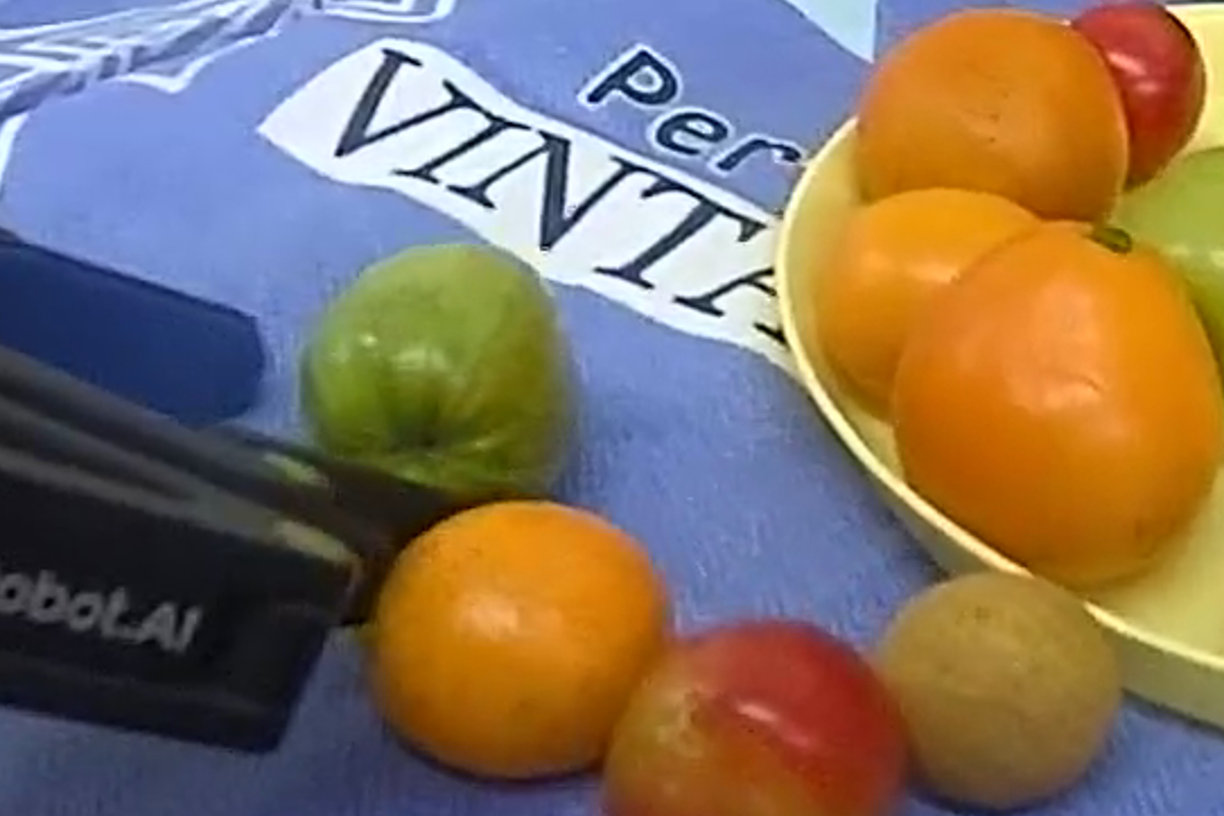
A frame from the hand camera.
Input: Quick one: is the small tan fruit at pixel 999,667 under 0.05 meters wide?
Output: yes
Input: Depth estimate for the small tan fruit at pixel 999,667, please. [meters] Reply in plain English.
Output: About 0.176 meters.
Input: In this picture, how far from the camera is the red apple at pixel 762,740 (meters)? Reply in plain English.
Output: Somewhere near 0.162 meters.
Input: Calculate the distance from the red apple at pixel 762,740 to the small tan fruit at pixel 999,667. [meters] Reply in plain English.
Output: I'd say 0.029 meters.
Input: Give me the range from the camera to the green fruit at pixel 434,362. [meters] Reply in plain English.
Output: That's 0.202 meters.
